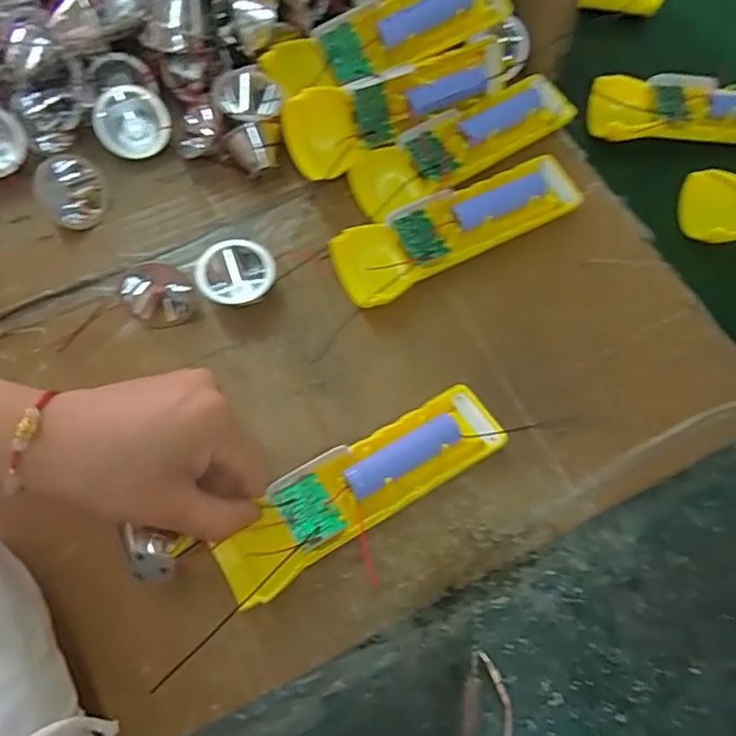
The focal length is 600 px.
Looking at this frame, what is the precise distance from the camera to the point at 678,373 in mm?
344

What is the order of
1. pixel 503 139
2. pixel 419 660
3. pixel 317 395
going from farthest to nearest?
pixel 503 139
pixel 317 395
pixel 419 660

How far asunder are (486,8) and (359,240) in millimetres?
167

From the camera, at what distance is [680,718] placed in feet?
0.92

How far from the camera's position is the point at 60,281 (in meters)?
0.37

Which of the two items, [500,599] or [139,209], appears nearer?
[500,599]

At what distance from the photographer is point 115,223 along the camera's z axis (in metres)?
0.39

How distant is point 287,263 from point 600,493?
0.747ft

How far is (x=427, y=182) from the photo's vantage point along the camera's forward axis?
38.5 centimetres

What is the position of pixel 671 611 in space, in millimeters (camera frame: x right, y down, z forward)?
(156, 125, 300)

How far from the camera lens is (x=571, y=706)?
28.8 centimetres

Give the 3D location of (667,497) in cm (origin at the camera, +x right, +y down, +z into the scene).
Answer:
(16.4, 7.1, 32.2)

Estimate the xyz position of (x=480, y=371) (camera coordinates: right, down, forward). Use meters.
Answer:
(0.067, 0.003, 0.356)

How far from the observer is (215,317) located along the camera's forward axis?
14.84 inches

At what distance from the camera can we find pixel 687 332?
354 millimetres

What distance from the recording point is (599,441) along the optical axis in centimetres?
33.3

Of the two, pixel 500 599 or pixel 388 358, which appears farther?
pixel 388 358

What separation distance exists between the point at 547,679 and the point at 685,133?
0.36 m

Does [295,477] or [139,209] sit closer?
[295,477]

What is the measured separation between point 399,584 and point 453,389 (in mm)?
109

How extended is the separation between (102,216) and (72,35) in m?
0.10

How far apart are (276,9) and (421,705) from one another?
0.40 metres

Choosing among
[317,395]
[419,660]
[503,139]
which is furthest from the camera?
[503,139]
